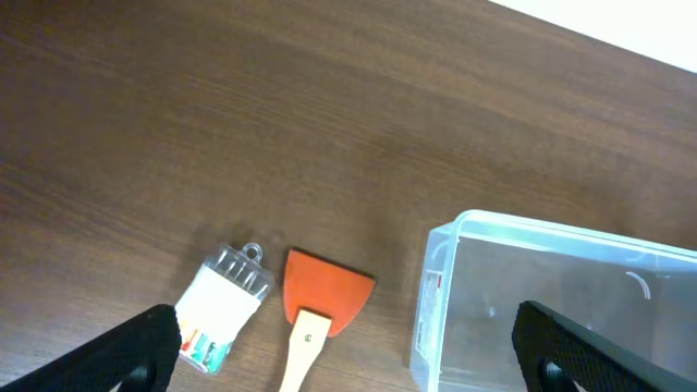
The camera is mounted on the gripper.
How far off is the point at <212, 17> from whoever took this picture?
410 mm

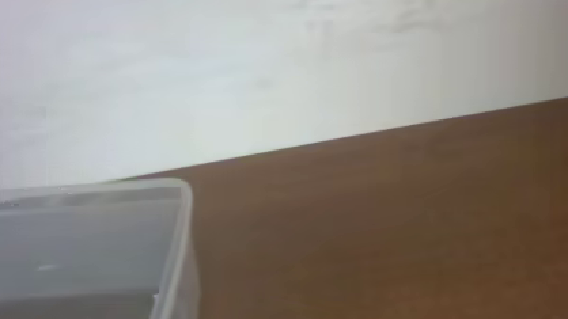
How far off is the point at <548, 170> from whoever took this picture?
423 mm

